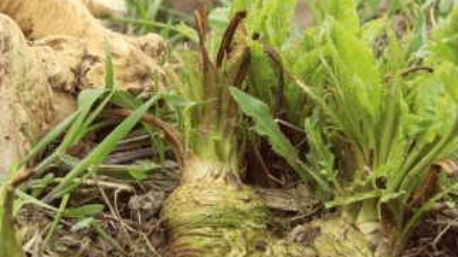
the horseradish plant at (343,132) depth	13.7in.
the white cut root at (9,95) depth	14.5in.
